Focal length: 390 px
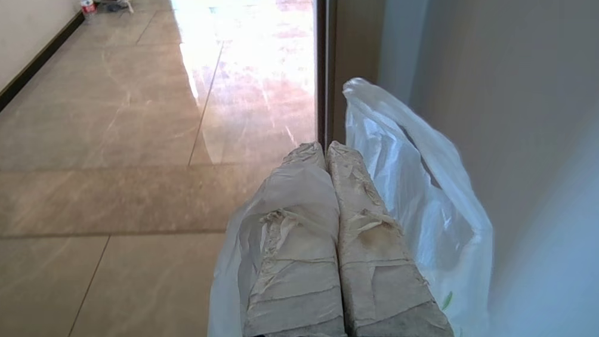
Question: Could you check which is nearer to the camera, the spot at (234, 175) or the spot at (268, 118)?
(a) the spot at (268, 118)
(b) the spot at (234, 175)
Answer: (b) the spot at (234, 175)

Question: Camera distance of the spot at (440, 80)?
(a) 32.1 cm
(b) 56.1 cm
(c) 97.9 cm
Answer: (b) 56.1 cm

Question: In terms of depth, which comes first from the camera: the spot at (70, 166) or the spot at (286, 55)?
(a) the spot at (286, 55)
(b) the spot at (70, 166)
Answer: (b) the spot at (70, 166)

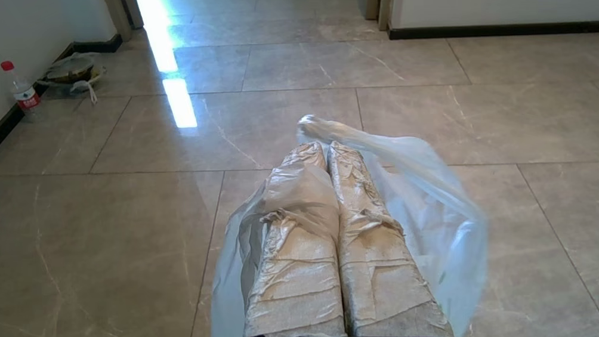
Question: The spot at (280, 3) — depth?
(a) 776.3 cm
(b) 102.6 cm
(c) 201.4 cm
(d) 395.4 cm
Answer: (c) 201.4 cm

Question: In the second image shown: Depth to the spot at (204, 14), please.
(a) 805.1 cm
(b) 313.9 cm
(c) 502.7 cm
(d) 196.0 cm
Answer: (d) 196.0 cm

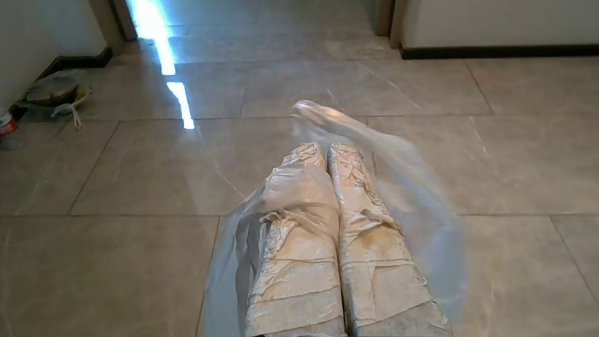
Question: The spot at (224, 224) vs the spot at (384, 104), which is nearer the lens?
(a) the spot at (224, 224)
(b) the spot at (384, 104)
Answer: (a) the spot at (224, 224)

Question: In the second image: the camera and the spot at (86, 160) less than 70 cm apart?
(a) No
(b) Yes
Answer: (a) No

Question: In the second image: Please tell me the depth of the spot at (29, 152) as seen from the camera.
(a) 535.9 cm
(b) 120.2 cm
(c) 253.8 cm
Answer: (b) 120.2 cm

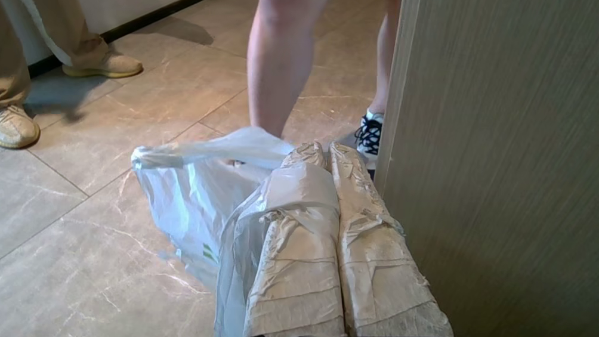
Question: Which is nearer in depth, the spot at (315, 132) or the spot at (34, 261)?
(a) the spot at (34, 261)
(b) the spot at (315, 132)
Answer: (a) the spot at (34, 261)

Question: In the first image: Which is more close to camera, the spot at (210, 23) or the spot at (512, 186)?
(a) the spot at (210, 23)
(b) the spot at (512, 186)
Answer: (b) the spot at (512, 186)

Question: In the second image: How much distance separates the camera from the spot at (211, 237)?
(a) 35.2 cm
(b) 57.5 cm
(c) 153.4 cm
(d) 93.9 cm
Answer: (d) 93.9 cm

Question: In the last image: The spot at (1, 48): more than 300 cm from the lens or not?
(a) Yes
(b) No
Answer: (b) No

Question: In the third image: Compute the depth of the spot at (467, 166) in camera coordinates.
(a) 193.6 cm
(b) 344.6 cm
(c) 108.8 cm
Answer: (c) 108.8 cm

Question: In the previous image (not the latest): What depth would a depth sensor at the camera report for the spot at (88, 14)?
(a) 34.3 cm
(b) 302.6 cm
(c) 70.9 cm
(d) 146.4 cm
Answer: (d) 146.4 cm

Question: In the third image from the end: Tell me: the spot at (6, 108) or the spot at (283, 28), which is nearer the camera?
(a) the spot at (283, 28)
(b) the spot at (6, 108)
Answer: (b) the spot at (6, 108)

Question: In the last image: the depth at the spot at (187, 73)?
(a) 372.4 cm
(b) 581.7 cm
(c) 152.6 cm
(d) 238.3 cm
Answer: (c) 152.6 cm

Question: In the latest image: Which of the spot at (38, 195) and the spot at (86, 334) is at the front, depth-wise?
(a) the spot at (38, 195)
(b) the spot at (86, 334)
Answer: (b) the spot at (86, 334)

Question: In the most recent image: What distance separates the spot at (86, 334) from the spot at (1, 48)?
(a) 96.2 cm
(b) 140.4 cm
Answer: (a) 96.2 cm

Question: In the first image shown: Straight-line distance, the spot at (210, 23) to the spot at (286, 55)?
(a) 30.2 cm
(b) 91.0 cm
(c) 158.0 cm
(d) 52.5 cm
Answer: (d) 52.5 cm

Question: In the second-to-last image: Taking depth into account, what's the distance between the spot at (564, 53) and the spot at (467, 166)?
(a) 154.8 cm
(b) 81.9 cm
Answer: (b) 81.9 cm

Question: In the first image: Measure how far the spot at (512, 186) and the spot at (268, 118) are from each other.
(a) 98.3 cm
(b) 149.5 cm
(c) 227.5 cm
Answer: (a) 98.3 cm

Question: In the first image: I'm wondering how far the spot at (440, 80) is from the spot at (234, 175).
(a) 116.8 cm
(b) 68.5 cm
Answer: (b) 68.5 cm

